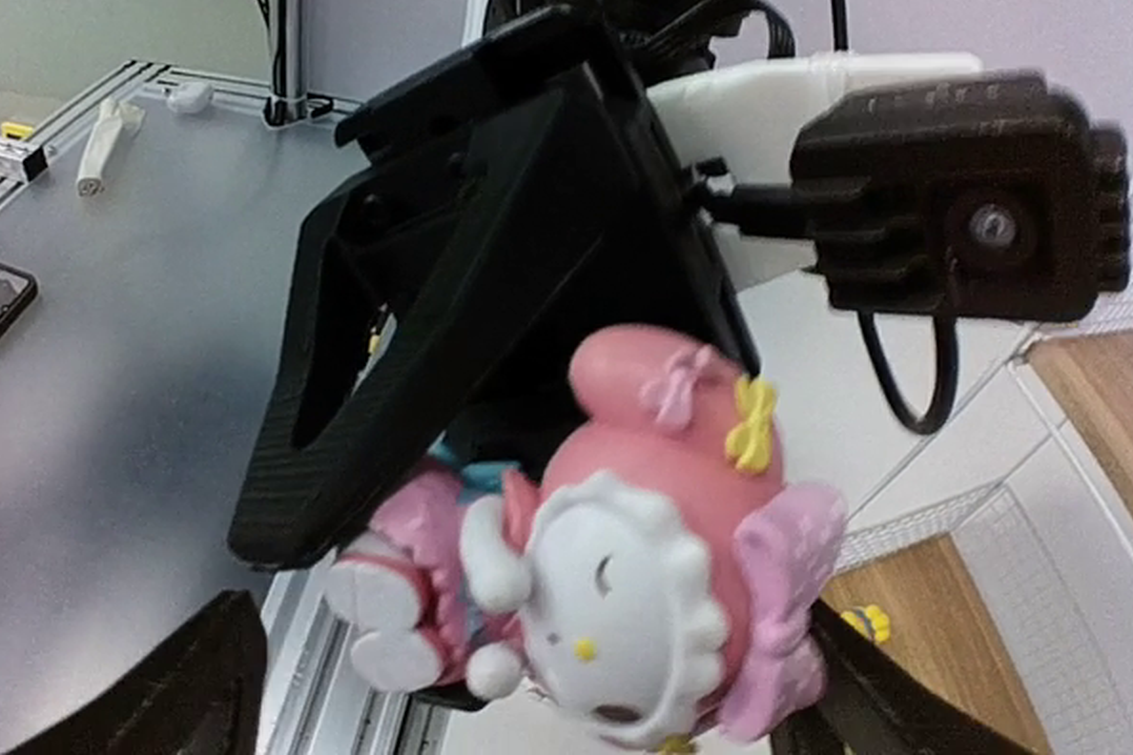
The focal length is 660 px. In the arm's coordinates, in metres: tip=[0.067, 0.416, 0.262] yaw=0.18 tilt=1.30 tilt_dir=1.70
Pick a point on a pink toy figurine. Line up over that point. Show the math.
Pink toy figurine: pixel (645, 584)
Spot straight below the gripper: (510, 633)
Offset right in the image ≈ 0.007 m
Offset up in the image ≈ -0.008 m, after correcting for the viewing angle (in raw pixels, the point is above the landing spot)
Image right, in the arm's axes = (cos(yaw), sin(yaw)) = (cos(0.18), sin(0.18)) = (0.984, 0.179)
Image up, in the arm's axes = (-sin(yaw), cos(yaw)) = (-0.179, 0.984)
Move = offset right × image right + offset up × image up = 0.007 × (0.984, 0.179) + (-0.008) × (-0.179, 0.984) = (0.008, -0.007) m
Goal = tip + move = (0.067, 0.416) + (0.008, -0.007) = (0.075, 0.409) m
Distance to move = √(0.008² + (-0.007)²) = 0.011 m
Lined up to begin with (within 0.02 m)? 0.011 < 0.02, so yes
